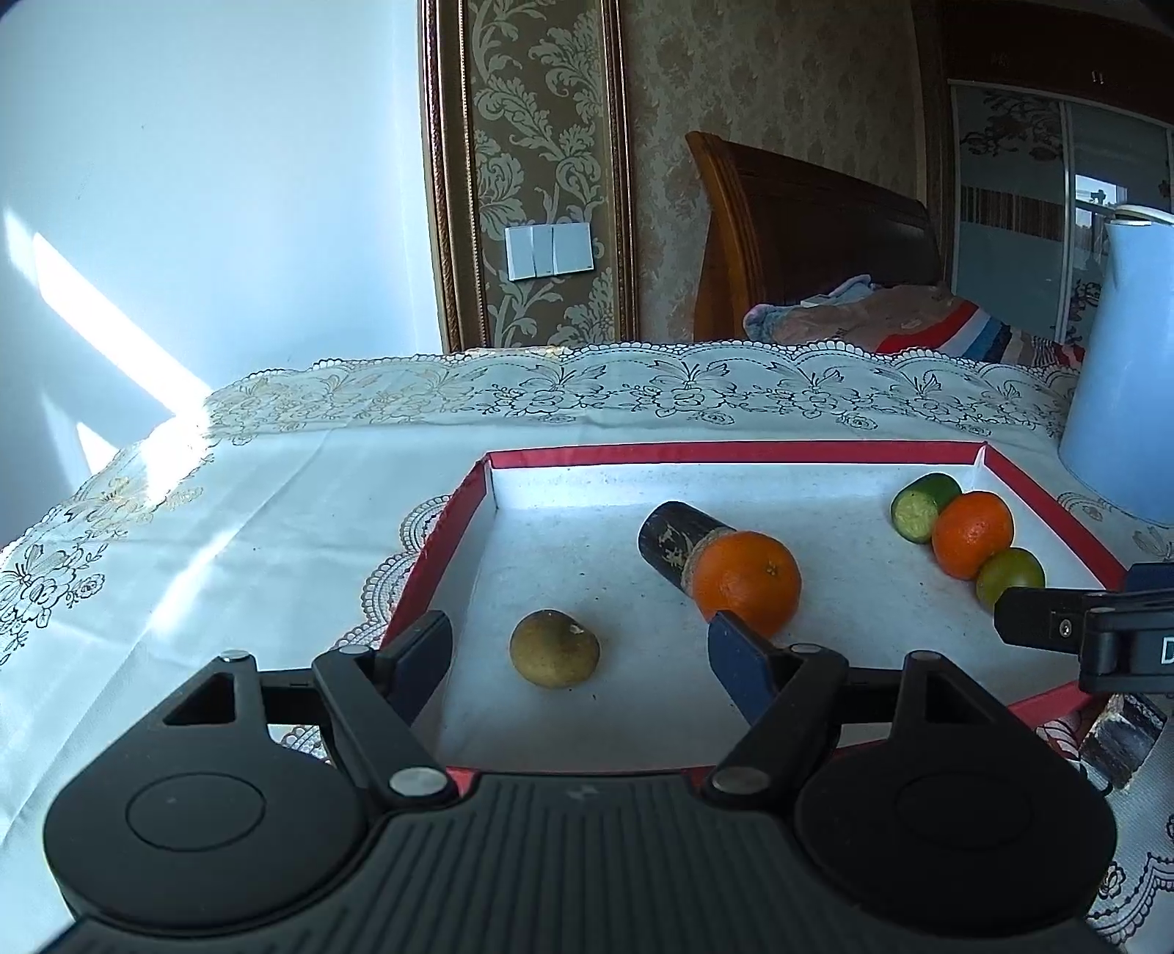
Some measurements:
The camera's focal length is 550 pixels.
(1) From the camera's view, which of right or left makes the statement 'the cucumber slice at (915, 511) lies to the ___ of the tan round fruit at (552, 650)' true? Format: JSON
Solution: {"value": "right"}
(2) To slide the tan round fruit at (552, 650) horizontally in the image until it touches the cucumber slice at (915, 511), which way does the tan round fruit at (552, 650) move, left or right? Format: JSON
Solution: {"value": "right"}
